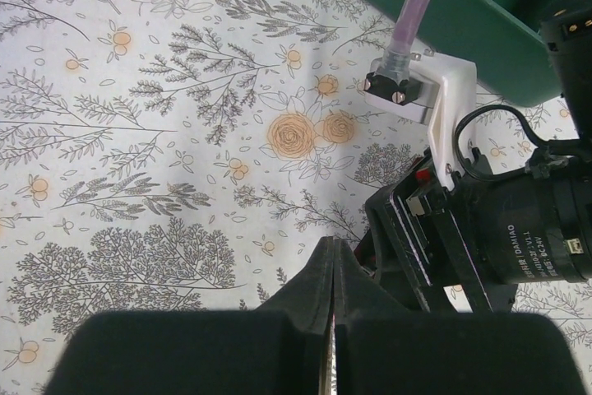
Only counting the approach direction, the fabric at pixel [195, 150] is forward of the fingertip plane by 0.13 m.
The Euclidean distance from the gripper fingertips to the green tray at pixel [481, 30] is 0.23 m.
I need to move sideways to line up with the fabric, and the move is 0.11 m to the left.
